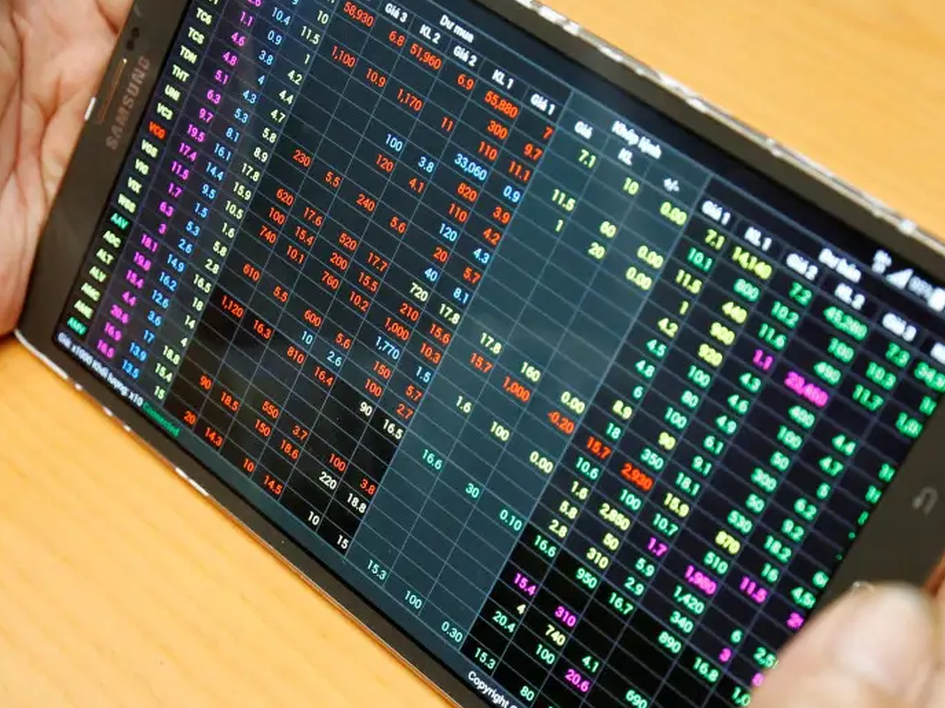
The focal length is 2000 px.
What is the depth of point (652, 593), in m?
0.370
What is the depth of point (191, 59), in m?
0.423
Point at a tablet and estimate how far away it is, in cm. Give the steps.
Pixel: (509, 333)
Endpoints: (112, 62), (925, 578)
Size in pixels = sqrt((925 - 112)^2 + (578 - 62)^2) = 963 px
Physical size: about 18.5 cm
Depth = focal length * physical size / size in pixels = 2000 * 18.5 / 963 = 38.4 cm
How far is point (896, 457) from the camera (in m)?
0.347
